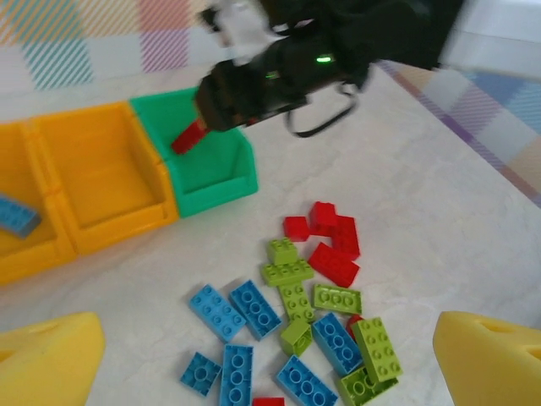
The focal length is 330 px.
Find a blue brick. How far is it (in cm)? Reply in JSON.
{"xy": [247, 298], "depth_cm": 40.0}
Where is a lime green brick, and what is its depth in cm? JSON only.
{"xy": [382, 364], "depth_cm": 35.8}
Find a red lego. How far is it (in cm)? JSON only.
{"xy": [327, 261], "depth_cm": 44.4}
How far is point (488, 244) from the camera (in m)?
0.559
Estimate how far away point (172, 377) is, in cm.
34.4
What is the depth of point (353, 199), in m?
0.549
